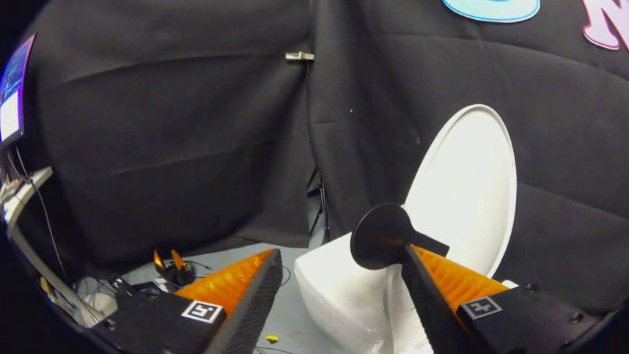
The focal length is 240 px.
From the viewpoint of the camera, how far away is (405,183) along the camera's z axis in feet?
2.598

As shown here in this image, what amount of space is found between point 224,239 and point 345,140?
2.485 feet

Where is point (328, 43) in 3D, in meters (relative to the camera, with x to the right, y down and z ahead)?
(0.039, -0.565, 0.763)

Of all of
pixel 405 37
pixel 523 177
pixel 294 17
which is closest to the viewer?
pixel 523 177

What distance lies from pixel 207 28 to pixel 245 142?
48.9cm

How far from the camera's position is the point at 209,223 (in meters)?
0.937

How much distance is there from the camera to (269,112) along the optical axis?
0.832 meters

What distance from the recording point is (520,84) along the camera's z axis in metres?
0.371

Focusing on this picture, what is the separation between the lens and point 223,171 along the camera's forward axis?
861mm

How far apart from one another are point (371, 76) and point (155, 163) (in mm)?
825

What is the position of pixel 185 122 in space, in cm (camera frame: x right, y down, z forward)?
(-43.9, -19.5, 70.4)

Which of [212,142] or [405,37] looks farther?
[212,142]

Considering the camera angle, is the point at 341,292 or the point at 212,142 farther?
the point at 212,142

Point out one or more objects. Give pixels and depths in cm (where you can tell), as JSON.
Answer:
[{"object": "floor", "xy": [300, 340]}, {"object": "toilet lid", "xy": [469, 186]}, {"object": "dark round disc", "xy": [381, 236]}, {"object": "lit screen", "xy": [12, 94]}, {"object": "black cloth wall", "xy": [176, 105], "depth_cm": 66.0}]

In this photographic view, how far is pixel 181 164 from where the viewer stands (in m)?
0.764

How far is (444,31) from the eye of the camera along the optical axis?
1.515ft

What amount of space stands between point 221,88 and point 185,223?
61.7cm

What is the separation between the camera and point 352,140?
3.009 ft
